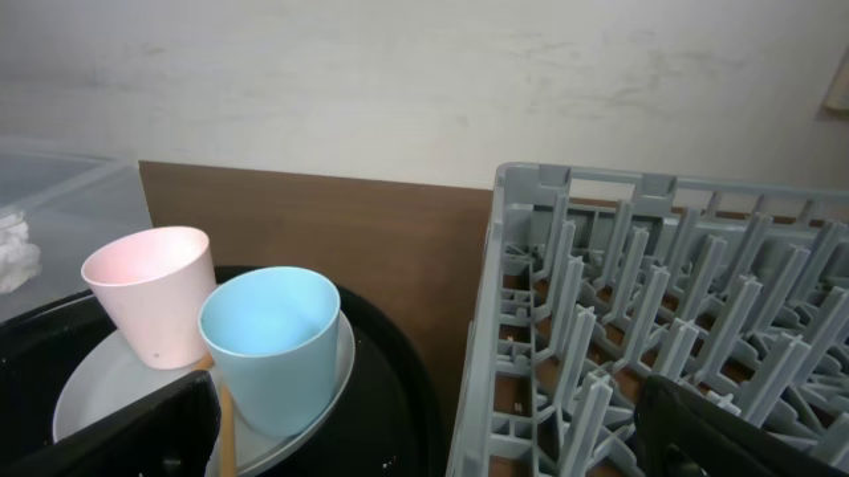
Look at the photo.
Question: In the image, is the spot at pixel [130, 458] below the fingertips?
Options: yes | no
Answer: yes

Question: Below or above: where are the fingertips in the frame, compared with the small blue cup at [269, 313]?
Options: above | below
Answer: below

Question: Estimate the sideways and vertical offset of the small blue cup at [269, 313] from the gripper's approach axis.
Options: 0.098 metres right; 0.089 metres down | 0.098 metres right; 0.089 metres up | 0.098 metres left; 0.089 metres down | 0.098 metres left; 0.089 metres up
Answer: 0.098 metres left; 0.089 metres down

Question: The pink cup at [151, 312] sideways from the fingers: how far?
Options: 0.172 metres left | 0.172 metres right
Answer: 0.172 metres left

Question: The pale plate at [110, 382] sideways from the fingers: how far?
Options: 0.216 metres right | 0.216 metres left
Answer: 0.216 metres left

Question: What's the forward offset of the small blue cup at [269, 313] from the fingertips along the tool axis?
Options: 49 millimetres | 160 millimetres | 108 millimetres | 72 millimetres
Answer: 160 millimetres

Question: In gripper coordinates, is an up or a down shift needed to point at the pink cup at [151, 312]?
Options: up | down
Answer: down

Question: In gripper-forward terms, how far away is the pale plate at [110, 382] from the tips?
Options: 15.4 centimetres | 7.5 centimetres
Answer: 15.4 centimetres

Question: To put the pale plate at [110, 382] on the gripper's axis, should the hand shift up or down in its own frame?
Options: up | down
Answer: down

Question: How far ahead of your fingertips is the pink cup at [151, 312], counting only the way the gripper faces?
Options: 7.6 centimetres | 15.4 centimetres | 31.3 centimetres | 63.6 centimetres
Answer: 15.4 centimetres

